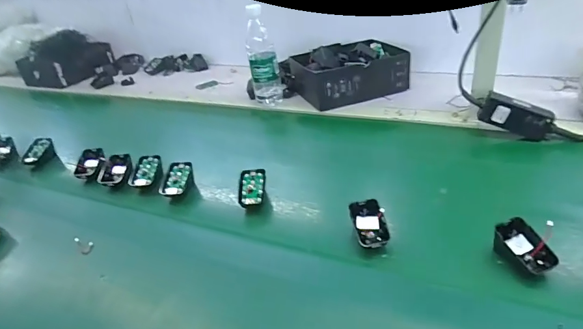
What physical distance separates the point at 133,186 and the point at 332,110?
1.460 ft

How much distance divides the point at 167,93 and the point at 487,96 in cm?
83.7

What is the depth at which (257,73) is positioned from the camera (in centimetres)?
89.6

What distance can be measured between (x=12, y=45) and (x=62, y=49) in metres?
0.295

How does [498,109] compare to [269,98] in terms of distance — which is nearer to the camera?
[498,109]

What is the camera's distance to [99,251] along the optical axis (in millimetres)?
574

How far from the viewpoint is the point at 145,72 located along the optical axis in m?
1.328

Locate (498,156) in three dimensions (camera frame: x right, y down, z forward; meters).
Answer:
(0.370, -0.014, 0.669)

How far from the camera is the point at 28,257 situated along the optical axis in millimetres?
590

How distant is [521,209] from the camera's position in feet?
2.187

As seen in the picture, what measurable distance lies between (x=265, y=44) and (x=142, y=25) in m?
0.711

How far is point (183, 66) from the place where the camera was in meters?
1.302

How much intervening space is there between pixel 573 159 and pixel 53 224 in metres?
0.871

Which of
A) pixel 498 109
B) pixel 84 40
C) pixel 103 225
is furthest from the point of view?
pixel 84 40

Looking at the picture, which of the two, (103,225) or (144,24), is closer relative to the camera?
(103,225)

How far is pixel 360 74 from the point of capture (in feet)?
2.803

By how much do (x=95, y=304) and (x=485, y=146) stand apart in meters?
0.663

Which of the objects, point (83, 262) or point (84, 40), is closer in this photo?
point (83, 262)

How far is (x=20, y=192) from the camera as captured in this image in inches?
31.75

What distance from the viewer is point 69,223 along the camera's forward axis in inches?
24.04

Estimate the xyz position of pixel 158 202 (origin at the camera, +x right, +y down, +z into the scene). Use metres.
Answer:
(-0.225, 0.065, 0.658)

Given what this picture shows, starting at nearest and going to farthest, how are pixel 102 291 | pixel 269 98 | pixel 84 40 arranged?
1. pixel 102 291
2. pixel 269 98
3. pixel 84 40

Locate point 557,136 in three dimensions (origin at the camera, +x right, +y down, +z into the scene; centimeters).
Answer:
(46.5, -4.9, 65.0)
